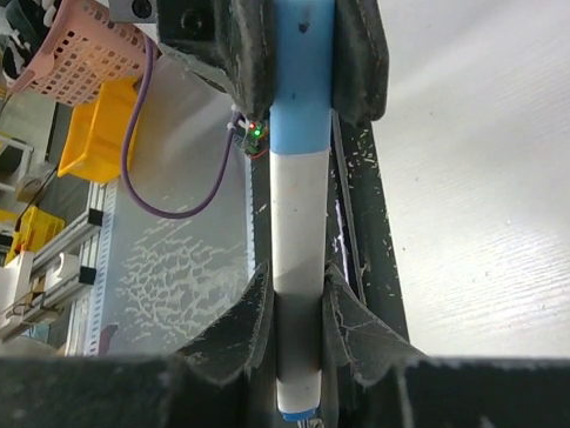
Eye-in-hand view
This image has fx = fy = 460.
Which is nearer to the camera, would you say: point <127, 327> or point <9, 200>? point <127, 327>
Find the depth of point <71, 211>. Measure in centimeters. No need to be exact. Number only. 341
Range to point <47, 211>, in centimeters? No need to be exact. Number only. 386
Of point <62, 18> and point <295, 225>, which one is farther from the camera? point <62, 18>
Where along the depth axis is point <40, 77>, counting from the camera, in centimeters? No need to be exact. Number only. 83
how far is it point <62, 18> to point <9, 200>
Measure in centimeters. No need to be exact. Number only. 411
